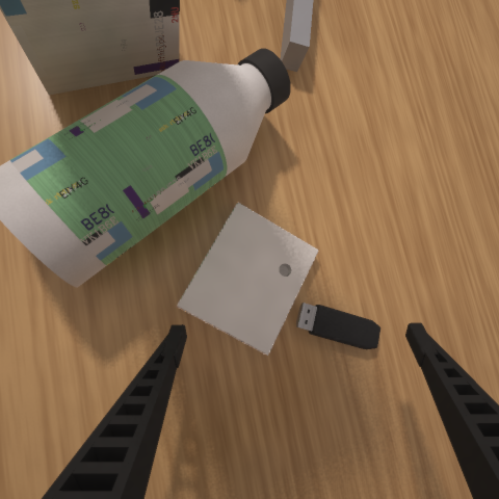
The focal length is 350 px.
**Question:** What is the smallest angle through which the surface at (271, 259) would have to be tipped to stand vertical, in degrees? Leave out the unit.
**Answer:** 90

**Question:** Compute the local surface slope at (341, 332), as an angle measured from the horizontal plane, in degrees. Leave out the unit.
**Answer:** 0

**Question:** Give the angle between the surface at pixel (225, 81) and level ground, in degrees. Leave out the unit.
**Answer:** 28

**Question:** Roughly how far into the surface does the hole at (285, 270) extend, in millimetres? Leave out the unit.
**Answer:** 6

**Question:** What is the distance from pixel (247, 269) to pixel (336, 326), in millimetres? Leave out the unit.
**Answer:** 60

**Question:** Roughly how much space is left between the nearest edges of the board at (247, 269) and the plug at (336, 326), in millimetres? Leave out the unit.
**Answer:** 6

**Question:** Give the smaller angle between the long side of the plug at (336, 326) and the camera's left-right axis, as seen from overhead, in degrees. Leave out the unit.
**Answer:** 16

